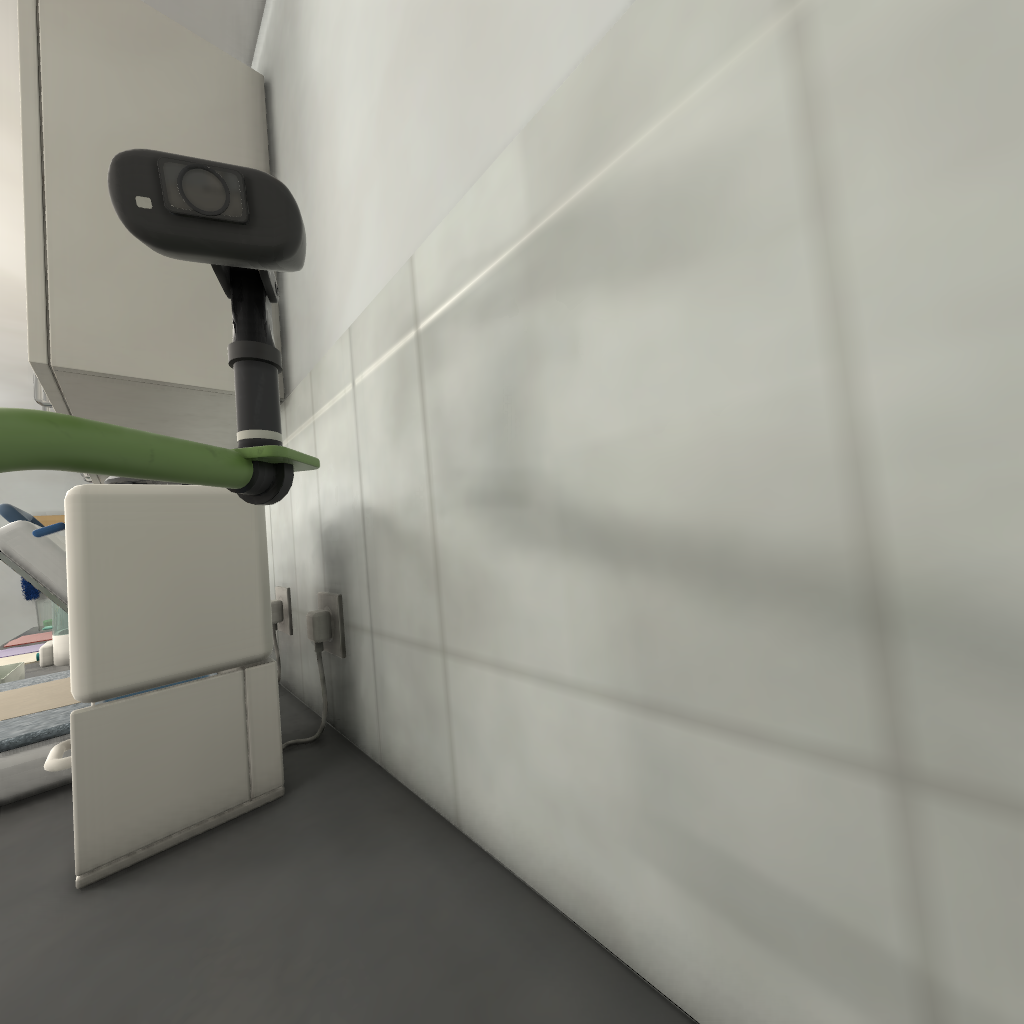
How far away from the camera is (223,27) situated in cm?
75.3

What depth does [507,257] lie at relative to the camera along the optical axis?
0.934ft

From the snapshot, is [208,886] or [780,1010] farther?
[208,886]

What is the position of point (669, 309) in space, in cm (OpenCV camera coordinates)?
(7.8, -10.1, 20.1)

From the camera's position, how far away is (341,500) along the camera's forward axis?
52.8 cm

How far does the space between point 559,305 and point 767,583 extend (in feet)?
0.640

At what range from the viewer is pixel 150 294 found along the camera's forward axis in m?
0.592

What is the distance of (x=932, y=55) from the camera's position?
13.4 centimetres

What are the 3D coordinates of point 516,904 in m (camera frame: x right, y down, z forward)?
(0.003, 0.267, 0.275)

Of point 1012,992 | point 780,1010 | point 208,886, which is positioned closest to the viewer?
point 1012,992

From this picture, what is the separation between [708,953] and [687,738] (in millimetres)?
103

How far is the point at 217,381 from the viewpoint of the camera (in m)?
0.637

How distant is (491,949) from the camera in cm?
24.7

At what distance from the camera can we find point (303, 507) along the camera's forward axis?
0.648 m

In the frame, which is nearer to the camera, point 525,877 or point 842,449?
point 842,449

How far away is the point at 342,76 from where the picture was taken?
489 mm

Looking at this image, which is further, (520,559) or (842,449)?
(520,559)

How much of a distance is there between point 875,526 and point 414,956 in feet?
1.127

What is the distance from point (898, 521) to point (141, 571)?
1.721ft

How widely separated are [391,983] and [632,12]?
1.800 ft

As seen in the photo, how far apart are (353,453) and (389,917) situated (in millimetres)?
426

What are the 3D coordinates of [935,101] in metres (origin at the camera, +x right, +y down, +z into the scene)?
(0.140, -0.136, 0.133)

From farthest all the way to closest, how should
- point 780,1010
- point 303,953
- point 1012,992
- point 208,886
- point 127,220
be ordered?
point 208,886 > point 303,953 > point 127,220 > point 780,1010 > point 1012,992
